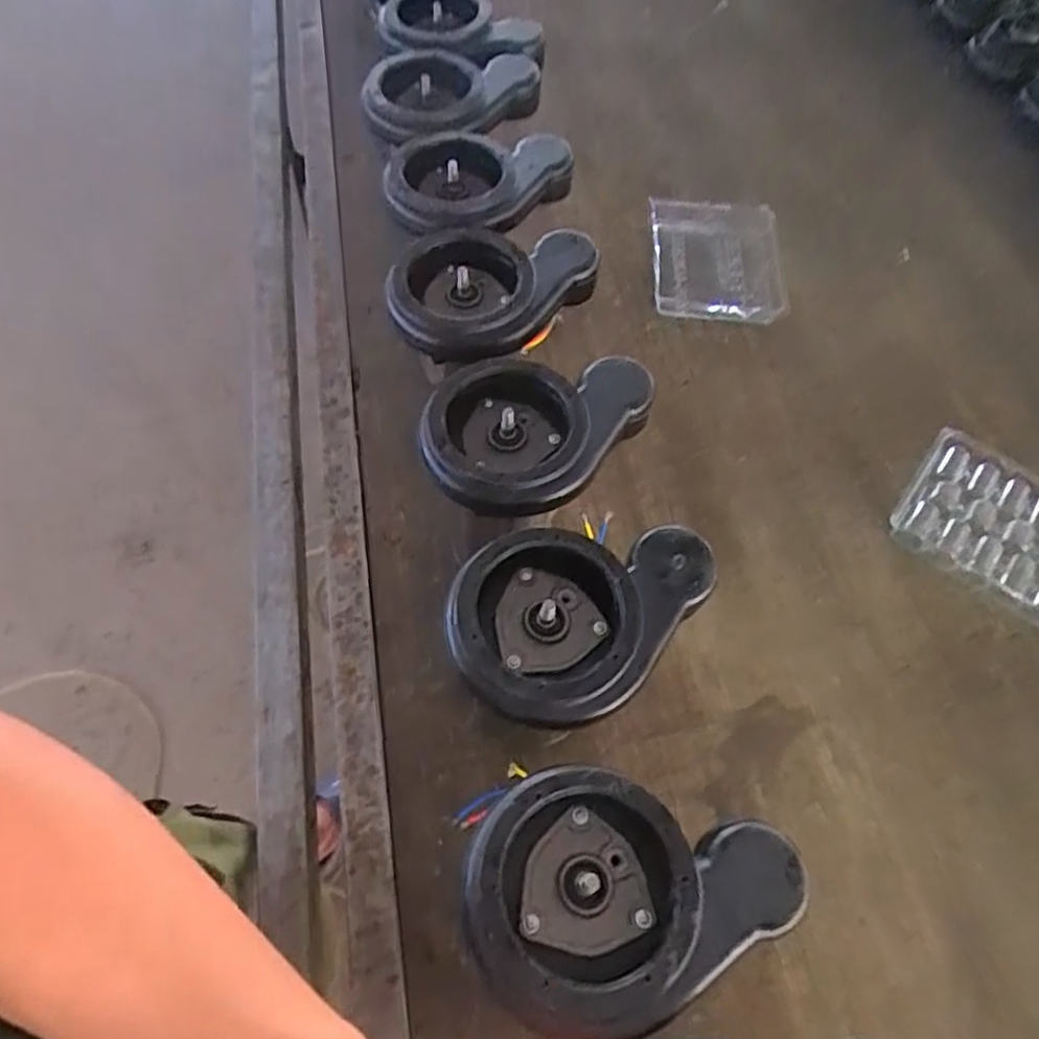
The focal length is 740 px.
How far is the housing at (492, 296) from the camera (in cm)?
58.1
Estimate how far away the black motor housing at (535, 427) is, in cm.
51.0
